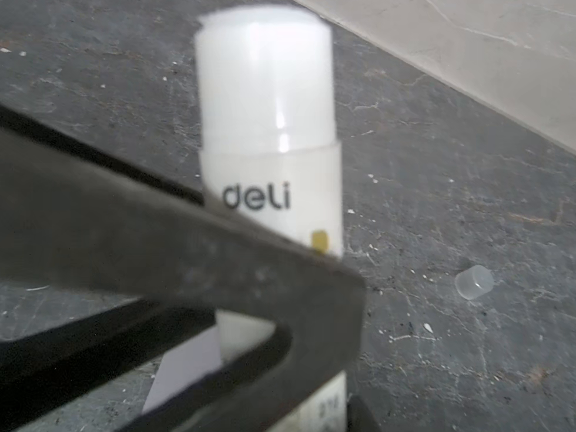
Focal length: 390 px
Input: Sweeping the small translucent cap at (474,281) away from the white glue stick at (265,77) means moving it which way in the image, right or left?
Output: right
Input: If I put my fingers on the left side of the small translucent cap at (474,281), from the camera's view, are they between the small translucent cap at (474,281) and the white glue stick at (265,77)?
Output: yes
Input: In the OpenGL convention, where the camera looks down the negative z axis, which object has the more negative z value, the white glue stick at (265,77) or the small translucent cap at (474,281)?
Output: the small translucent cap
Input: If two balls were rolled at equal speed straight from the camera, one to the white glue stick at (265,77) and one to the small translucent cap at (474,281), which object would be hit first, the small translucent cap at (474,281) or the white glue stick at (265,77)?
Output: the white glue stick
